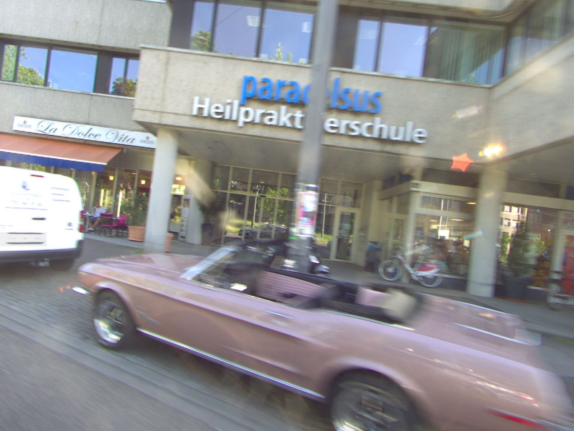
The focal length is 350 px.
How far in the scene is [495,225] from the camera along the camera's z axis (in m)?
10.1

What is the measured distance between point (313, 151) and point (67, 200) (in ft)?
15.4

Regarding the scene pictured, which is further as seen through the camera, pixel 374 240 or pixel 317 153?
pixel 374 240

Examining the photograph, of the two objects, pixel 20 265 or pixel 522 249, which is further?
pixel 522 249

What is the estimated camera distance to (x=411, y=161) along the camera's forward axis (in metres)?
10.3

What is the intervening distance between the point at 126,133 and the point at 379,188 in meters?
10.5

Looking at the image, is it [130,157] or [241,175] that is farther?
[241,175]

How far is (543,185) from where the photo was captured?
11037mm

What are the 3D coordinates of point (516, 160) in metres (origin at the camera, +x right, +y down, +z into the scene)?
(5.60, -1.28, 8.96)

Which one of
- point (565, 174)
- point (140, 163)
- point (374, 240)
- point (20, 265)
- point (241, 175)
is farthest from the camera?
point (241, 175)

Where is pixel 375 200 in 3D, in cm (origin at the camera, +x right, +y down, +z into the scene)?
(357, -59, 1464)

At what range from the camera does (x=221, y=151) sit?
12458 mm

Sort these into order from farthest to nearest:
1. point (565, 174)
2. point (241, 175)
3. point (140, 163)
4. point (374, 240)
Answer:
point (241, 175)
point (140, 163)
point (374, 240)
point (565, 174)

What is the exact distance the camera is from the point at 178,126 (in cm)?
964

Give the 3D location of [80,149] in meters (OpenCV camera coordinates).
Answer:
(-8.37, -2.56, 14.01)

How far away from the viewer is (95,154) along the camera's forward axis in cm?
1377

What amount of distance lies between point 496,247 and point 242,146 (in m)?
7.88

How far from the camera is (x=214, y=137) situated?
410 inches

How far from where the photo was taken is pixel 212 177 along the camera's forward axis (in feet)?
52.1

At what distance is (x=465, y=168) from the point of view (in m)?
10.4

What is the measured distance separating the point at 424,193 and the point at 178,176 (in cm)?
1088

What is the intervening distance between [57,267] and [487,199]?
10835 mm

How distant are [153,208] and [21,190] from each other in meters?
4.41
